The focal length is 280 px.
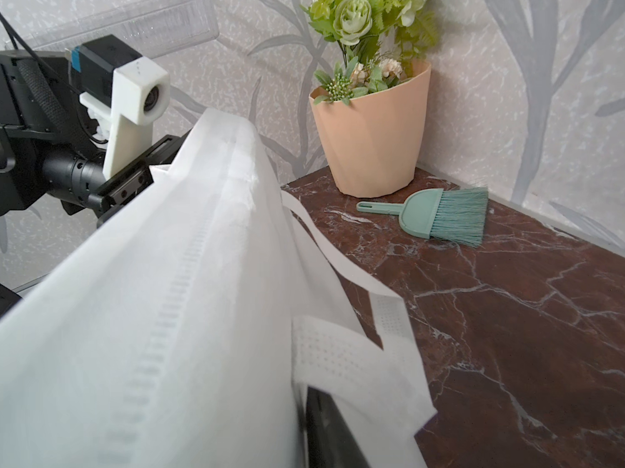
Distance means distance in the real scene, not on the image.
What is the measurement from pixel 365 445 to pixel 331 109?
1.473ft

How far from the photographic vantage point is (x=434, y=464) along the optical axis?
0.810 ft

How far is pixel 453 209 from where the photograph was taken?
18.64 inches

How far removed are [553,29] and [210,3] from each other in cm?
53.8

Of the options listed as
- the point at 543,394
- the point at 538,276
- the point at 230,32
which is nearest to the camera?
the point at 543,394

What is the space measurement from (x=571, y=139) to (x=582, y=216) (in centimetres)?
9.6

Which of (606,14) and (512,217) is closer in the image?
(606,14)

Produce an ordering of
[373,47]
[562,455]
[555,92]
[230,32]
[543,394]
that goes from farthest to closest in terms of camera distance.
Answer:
[230,32]
[373,47]
[555,92]
[543,394]
[562,455]

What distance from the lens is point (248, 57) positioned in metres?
0.597

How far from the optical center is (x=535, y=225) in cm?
43.1

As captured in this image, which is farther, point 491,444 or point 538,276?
point 538,276

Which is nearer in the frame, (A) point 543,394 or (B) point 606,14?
(A) point 543,394

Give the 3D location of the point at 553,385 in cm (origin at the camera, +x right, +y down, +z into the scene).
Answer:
(20.9, 12.5, 28.1)

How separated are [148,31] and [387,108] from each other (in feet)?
1.521

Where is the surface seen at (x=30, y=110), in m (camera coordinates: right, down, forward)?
(-0.217, -0.089, 0.188)

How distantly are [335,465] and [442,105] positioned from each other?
604 mm

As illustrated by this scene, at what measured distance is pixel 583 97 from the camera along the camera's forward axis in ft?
1.246

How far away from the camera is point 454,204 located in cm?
48.2

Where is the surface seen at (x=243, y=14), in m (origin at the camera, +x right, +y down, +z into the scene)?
(-0.144, -0.416, 0.559)

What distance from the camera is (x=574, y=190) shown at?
42.5cm

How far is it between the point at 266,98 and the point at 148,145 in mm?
487

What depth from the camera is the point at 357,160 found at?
19.90 inches

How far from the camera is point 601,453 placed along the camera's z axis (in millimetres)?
242
